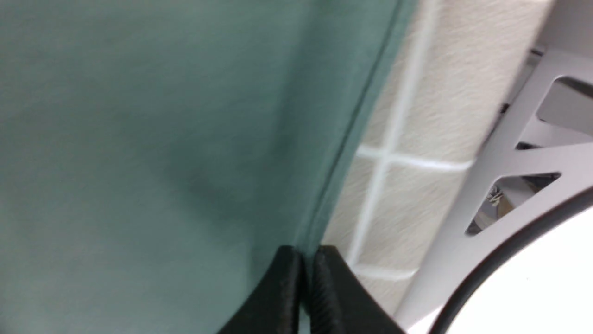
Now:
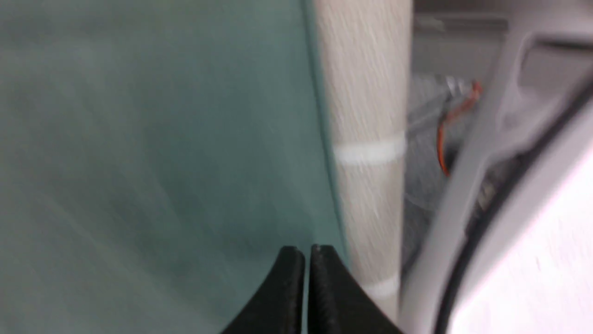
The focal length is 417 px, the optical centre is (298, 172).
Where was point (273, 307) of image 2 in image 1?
on the gripper
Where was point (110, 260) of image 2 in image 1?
[145, 199]
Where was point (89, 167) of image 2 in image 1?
[154, 103]
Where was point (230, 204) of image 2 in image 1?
[285, 174]
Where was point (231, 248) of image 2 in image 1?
[271, 215]
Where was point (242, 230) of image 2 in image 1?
[289, 201]
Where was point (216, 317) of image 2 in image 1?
[232, 274]
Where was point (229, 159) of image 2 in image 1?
[301, 131]
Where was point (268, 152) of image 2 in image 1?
[342, 134]
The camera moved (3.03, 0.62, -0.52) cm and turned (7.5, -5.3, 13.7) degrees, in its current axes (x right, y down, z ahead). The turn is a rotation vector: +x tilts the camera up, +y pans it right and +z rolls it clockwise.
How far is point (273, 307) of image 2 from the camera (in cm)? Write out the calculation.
Same point in image 1: it moves with the camera, so can't triangulate
Estimated depth ≈ 8.3 cm
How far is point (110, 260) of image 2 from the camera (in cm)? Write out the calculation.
Same point in image 1: (145, 199)
Lens distortion: small
Without the rotation = (145, 199) rotated by (-7.5, 5.3, -13.7) degrees = (201, 284)
Shift in x = 201 - 110 = 91 px
Pixels from centre = 201 - 298 = -97 px
Depth = (focal length * move right - pixels from centre * move ahead) / shift = (417 * 3.03 - (-97) * (-0.52)) / 91 = (1263.51 - 50.44) / 91 = 1213.07 / 91 = 13.3 cm
